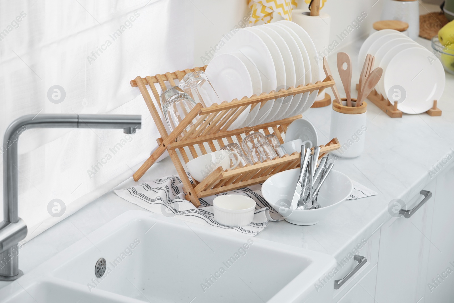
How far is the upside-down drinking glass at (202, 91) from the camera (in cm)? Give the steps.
Edge pixels: (188, 72), (207, 107)
Physical size ≈ 9.9 cm
Size in pixels = √((207 − 188)² + (107 − 72)²) = 40 px
Focal length ≈ 1290 px
Distance from the camera = focal length × physical size ÷ size in pixels = 1290 × 9.9 ÷ 40 = 319.3 cm
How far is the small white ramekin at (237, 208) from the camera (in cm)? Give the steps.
Edge pixels: (213, 207), (255, 207)
Physical size ≈ 10.0 cm
Size in pixels = 255 − 213 = 42 px
Distance from the camera = focal length × physical size ÷ size in pixels = 1290 × 10.0 ÷ 42 = 307.1 cm
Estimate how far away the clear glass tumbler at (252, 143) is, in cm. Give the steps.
Edge pixels: (242, 149), (263, 134)
Physical size ≈ 6.4 cm
Size in pixels = √((263 − 242)² + (149 − 134)²) = 26 px
Distance from the camera = focal length × physical size ÷ size in pixels = 1290 × 6.4 ÷ 26 = 317.5 cm
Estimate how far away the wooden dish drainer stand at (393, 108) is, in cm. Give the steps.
Edge pixels: (355, 88), (436, 106)
Physical size ≈ 23.9 cm
Size in pixels = √((436 − 355)² + (106 − 88)²) = 83 px
Distance from the camera = focal length × physical size ÷ size in pixels = 1290 × 23.9 ÷ 83 = 371.5 cm
